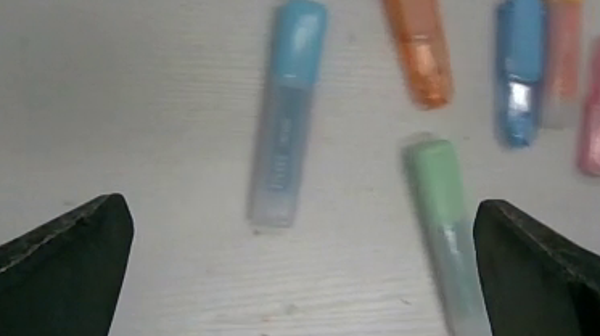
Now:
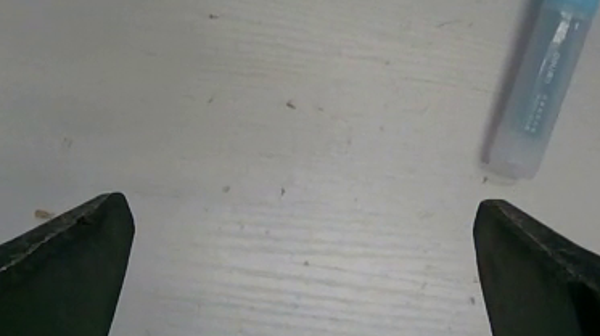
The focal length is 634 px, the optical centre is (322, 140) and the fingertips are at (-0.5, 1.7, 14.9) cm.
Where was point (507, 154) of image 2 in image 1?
[265, 209]
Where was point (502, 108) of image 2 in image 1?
[257, 172]
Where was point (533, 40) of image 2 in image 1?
[271, 112]
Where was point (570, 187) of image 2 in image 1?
[334, 225]
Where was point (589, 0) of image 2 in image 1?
[306, 73]
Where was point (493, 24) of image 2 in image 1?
[237, 103]
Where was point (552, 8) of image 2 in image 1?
[280, 83]
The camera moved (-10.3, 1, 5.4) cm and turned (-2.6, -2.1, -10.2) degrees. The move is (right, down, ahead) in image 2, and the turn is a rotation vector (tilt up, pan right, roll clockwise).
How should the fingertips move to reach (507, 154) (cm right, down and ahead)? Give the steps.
Same point in image 1: (265, 209)
Lens distortion: small
Without the rotation = (265, 209) rotated by (2.6, 2.1, 10.2) degrees = (280, 171)
Disparity in x = 280 - 507 = -227 px
Pixels from centre = 280 - 322 = -42 px
Depth = (focal length * move right - pixels from centre * move ahead) / disparity = (634 * (-10.3) - (-42) * 5.4) / (-227) = (-6530.2 - (-226.8)) / (-227) = -6303.4 / (-227) = 27.8 cm
Right of the camera = (x - centre x) * depth / focal length = (507 - 322) * 27.8 / 634 = 8.1 cm
Down from the camera = (y - centre y) * depth / focal length = (154 - 140) * 27.8 / 634 = 0.6 cm
Offset = (right, down, depth) - fingertips = (8.1, 0.6, 27.8) - (-0.5, 1.7, 14.9) = (8.6, -1.1, 12.9) cm
Would closing now pinch that exact spot? no
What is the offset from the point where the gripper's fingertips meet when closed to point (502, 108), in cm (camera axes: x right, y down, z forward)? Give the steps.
Same point in image 1: (257, 172)
Lens distortion: small
Without the rotation = (257, 172) rotated by (2.6, 2.1, 10.2) degrees = (278, 133)
Disparity in x = 278 - 502 = -224 px
Pixels from centre = 278 - 322 = -44 px
Depth = (focal length * move right - pixels from centre * move ahead) / disparity = (634 * (-10.3) - (-44) * 5.4) / (-224) = (-6530.2 - (-237.6)) / (-224) = -6292.6 / (-224) = 28.1 cm
Right of the camera = (x - centre x) * depth / focal length = (502 - 322) * 28.1 / 634 = 8.0 cm
Down from the camera = (y - centre y) * depth / focal length = (108 - 140) * 28.1 / 634 = -1.4 cm
Offset = (right, down, depth) - fingertips = (8.0, -1.4, 28.1) - (-0.5, 1.7, 14.9) = (8.5, -3.1, 13.2) cm
Would closing now pinch that exact spot? no
